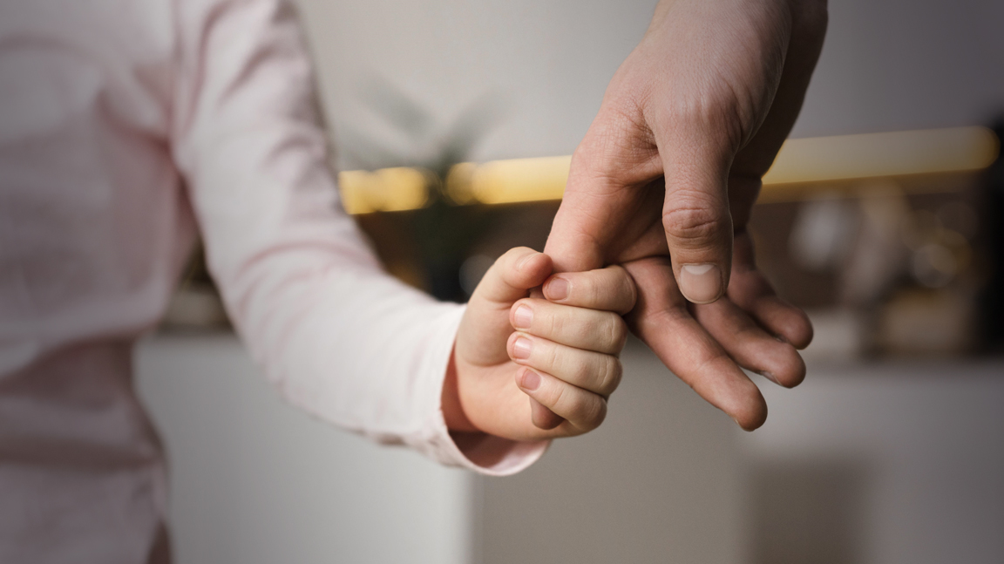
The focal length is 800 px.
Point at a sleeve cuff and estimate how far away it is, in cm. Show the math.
Pixel: (463, 443)
Opposite edges: (430, 324), (493, 475)
Size in the image = sqrt((493 - 430)**2 + (475 - 324)**2) = 164 px
Real size ~ 7.0 cm
Depth = focal length * real size / size in the image = 800 * 7.0 / 164 = 34.1 cm
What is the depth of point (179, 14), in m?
0.453
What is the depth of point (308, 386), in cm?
41.1
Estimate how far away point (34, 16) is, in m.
0.388
